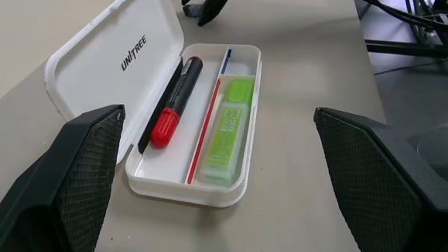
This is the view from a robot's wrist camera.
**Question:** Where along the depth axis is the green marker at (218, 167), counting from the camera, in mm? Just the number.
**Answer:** 231

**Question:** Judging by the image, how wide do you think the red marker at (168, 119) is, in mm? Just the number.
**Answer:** 18

